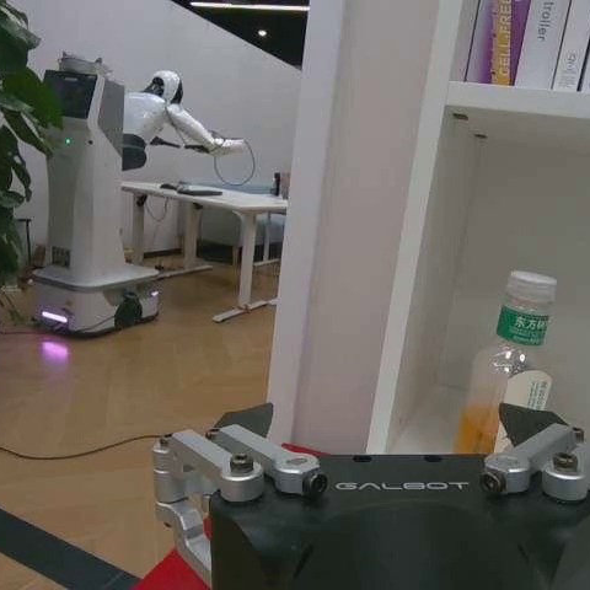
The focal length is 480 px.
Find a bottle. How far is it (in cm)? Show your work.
Location: (509, 374)
Endpoints: (475, 358), (547, 374)
Span in pixels = √((547 - 475)² + (374 - 358)²) = 74 px
Actual span ≈ 6.1 cm
Depth = focal length · actual span / span in pixels = 480 · 6.1 / 74 = 39.6 cm
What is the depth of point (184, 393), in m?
2.09
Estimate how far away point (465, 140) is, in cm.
49.0
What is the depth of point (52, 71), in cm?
225.8
